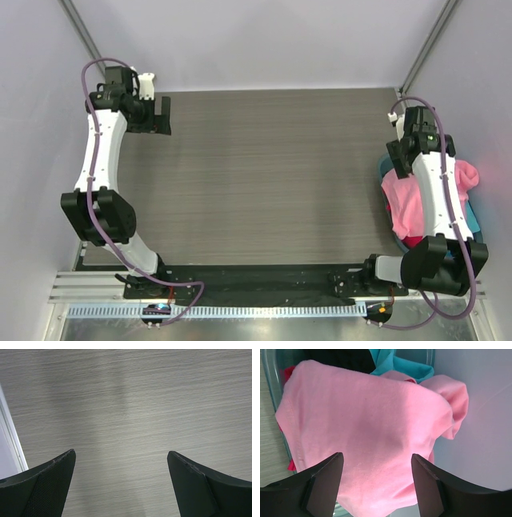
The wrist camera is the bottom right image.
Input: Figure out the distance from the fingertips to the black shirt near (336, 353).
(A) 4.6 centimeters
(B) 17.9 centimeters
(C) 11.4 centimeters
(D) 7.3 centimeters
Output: B
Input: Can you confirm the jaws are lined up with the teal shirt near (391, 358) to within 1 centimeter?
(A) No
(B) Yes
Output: A
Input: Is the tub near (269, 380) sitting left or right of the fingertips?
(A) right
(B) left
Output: B
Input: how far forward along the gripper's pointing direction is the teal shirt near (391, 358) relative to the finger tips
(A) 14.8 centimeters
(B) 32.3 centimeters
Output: A
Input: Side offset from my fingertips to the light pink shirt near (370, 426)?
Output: 0.7 centimeters left
